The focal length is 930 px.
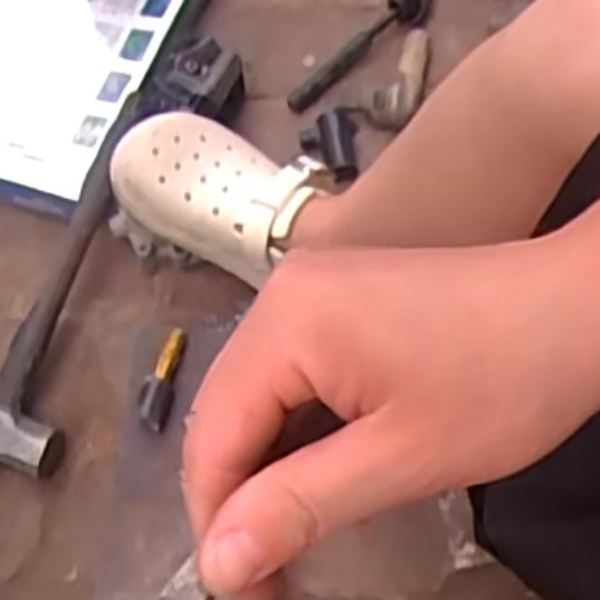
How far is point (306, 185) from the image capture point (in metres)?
0.719

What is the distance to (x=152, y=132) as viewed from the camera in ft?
2.331

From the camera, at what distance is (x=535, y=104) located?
36.6cm

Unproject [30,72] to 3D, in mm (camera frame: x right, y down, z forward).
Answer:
(-249, -210, 844)

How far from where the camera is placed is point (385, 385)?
0.220 metres

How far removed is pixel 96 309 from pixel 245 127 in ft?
0.756

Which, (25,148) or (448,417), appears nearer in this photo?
(448,417)

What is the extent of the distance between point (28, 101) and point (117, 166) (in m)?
0.182

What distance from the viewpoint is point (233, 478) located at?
235mm

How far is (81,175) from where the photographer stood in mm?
794

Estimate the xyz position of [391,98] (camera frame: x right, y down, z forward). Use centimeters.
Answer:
(8.3, -18.3, 84.8)

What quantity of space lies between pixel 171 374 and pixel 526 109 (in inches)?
15.57

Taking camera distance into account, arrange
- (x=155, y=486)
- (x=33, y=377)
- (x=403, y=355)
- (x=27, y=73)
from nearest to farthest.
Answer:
(x=403, y=355)
(x=155, y=486)
(x=33, y=377)
(x=27, y=73)

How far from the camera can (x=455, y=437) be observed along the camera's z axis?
0.727 ft

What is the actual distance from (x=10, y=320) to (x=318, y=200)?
293 millimetres

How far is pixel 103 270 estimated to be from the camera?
0.800 m

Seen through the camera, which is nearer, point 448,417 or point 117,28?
point 448,417

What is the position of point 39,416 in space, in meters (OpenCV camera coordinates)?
(-0.213, 0.095, 0.753)

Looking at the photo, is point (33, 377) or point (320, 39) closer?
point (33, 377)

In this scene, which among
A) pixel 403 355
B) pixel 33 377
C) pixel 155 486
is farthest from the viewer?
pixel 33 377

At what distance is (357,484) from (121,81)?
678 mm

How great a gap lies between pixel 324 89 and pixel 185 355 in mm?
317

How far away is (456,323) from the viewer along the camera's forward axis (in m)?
0.220
